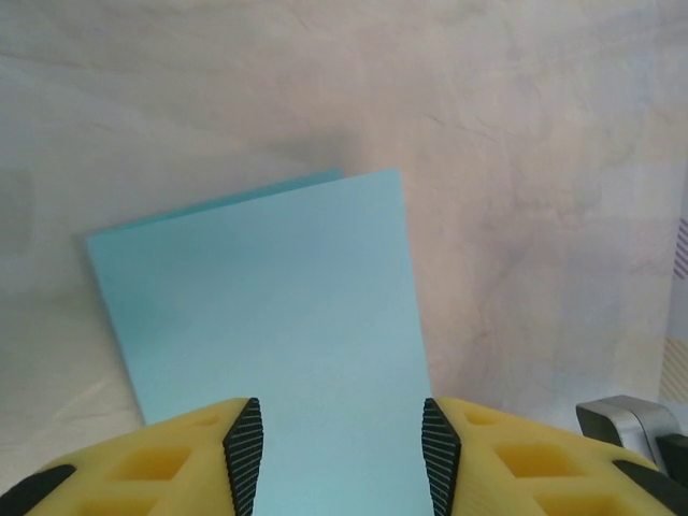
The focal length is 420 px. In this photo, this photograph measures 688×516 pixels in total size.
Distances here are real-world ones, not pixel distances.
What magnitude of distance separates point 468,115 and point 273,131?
11.9 centimetres

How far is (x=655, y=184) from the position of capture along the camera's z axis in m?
0.468

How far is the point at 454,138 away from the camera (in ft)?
0.685

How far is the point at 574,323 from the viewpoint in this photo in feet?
1.101

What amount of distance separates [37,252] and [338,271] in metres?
0.093

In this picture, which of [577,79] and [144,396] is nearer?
[144,396]

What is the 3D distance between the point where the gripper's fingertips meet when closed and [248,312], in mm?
56

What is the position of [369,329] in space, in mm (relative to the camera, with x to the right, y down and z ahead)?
(13, 29, 173)

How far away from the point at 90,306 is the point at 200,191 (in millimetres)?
44

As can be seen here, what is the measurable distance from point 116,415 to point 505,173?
0.738 feet

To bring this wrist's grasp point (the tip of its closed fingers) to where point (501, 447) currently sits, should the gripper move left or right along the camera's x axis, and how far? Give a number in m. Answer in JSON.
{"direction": "right", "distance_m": 0.026}

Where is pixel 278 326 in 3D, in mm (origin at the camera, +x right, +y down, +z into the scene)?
(-20, 23, 145)

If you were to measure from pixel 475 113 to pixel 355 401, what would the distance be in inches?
6.16

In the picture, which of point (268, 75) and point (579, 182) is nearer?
point (268, 75)

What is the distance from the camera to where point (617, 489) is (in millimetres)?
56

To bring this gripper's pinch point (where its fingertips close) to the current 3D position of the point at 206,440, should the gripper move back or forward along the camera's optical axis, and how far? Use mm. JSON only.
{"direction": "back", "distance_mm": 23}

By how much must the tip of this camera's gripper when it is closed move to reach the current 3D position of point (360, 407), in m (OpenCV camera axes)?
(0.009, 0.027, 0.083)

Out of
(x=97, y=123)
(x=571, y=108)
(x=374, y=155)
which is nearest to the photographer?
(x=97, y=123)

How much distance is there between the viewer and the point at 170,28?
117 mm

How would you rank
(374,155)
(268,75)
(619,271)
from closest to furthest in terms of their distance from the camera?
(268,75), (374,155), (619,271)

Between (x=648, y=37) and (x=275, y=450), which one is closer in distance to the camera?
(x=275, y=450)

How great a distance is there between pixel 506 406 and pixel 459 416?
0.220 m

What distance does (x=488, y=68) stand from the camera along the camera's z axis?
22.5 cm

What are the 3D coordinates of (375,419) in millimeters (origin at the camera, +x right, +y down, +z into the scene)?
(16, 69, 182)

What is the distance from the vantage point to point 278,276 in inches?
5.61

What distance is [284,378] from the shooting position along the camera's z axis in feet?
0.488

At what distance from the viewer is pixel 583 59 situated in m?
0.308
